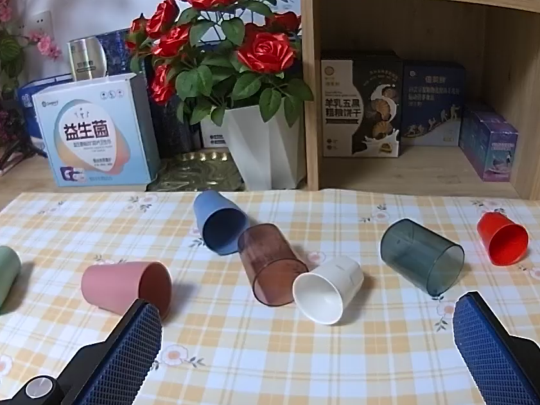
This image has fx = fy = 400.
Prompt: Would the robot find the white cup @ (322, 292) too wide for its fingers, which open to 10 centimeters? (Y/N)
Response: N

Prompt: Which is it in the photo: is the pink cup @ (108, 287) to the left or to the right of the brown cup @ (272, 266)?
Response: left

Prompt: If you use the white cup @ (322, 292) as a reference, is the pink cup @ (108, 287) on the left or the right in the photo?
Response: left

